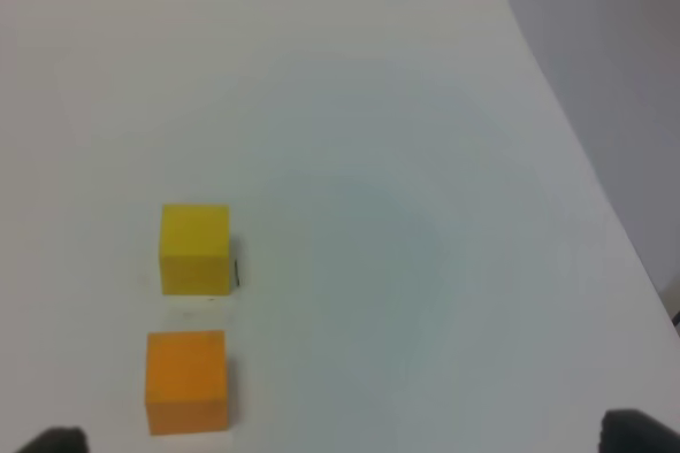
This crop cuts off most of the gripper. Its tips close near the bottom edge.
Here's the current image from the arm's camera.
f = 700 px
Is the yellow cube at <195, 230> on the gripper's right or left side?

left

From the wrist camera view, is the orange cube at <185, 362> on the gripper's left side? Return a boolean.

true

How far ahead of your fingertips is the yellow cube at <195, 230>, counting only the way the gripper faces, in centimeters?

29.6 cm

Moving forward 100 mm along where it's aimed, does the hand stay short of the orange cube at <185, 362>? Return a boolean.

true

